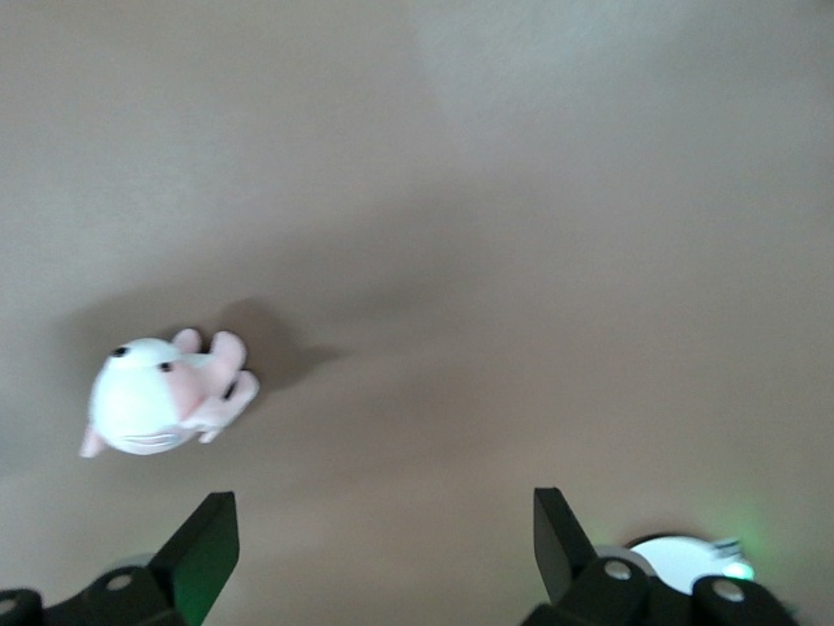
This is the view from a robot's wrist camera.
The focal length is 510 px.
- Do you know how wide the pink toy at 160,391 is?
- about 107 mm
